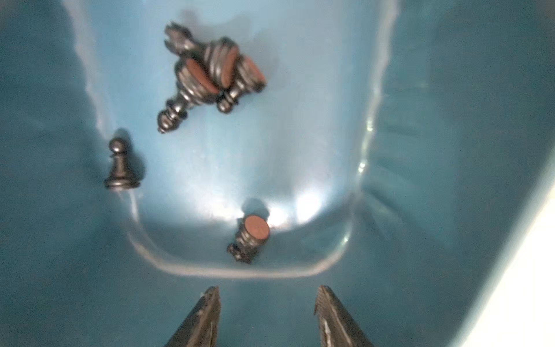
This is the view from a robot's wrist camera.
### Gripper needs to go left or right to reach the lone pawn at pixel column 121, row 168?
Left.

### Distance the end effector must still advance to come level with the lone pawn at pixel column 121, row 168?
4.4 cm.

